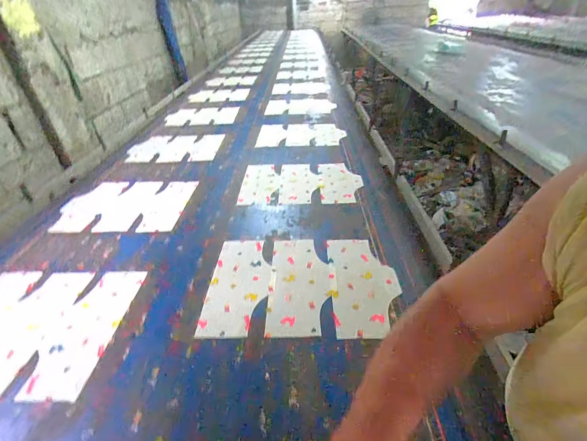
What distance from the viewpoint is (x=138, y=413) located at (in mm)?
514

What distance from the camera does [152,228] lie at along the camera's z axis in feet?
3.151

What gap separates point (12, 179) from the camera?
1.513 meters

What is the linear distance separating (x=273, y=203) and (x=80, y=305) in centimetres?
59.3

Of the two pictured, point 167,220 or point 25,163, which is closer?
point 167,220

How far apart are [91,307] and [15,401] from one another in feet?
0.681

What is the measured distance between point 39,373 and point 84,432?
0.174 meters

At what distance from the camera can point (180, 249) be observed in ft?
2.871

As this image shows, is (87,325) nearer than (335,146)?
Yes

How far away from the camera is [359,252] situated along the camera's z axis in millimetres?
814

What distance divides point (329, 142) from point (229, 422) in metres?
1.254

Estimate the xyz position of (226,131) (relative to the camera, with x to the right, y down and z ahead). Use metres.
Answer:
(-0.400, -0.529, 1.846)

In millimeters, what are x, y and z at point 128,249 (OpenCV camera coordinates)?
(-464, 83, 874)

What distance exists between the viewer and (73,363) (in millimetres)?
597

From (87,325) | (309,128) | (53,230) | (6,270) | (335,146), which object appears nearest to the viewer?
(87,325)

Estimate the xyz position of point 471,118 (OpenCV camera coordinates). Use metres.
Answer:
(1.033, -0.594, 1.805)

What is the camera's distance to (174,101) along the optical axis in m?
2.110

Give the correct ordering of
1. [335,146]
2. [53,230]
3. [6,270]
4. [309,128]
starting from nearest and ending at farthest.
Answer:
1. [6,270]
2. [53,230]
3. [335,146]
4. [309,128]

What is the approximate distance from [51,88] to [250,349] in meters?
2.058

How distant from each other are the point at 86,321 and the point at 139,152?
3.337ft

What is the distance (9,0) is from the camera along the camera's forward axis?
1.495 m

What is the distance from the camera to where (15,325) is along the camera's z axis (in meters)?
0.682

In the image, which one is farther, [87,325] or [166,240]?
[166,240]
